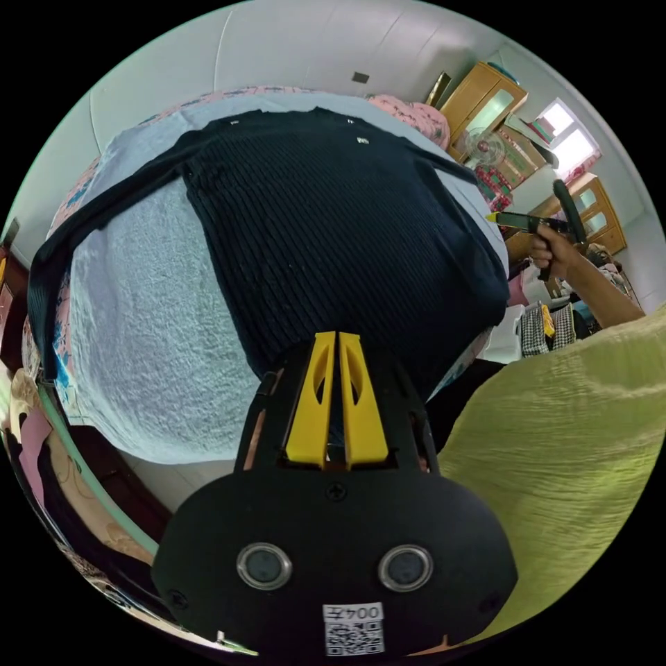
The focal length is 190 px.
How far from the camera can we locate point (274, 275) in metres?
0.19

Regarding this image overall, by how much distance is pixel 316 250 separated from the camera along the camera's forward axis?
0.21 metres

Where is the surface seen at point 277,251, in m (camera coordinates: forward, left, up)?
(0.194, 0.062, 0.095)

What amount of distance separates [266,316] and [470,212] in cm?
56.1

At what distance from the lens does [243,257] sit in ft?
0.60

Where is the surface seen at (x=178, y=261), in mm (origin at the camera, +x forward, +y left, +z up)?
(170, 180, 88)

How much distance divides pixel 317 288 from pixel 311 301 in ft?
0.05

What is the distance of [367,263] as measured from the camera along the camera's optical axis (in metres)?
0.22

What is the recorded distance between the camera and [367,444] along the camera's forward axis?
2.52 inches

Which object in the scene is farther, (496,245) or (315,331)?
(496,245)

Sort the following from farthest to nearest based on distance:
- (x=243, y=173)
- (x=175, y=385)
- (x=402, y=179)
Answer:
(x=402, y=179) > (x=243, y=173) > (x=175, y=385)

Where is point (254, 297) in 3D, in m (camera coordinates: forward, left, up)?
(0.177, 0.078, 0.040)

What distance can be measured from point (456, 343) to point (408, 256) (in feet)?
0.45

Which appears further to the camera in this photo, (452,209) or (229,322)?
(452,209)

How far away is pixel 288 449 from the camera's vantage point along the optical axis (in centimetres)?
6.2

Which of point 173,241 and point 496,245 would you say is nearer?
point 173,241

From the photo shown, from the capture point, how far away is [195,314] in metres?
0.17

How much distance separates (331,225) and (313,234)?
31mm

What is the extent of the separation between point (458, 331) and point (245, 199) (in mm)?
337

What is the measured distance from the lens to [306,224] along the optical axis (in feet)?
0.70

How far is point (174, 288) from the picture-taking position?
164 millimetres

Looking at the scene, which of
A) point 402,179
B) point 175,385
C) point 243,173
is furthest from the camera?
point 402,179

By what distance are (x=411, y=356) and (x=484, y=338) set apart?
194 mm
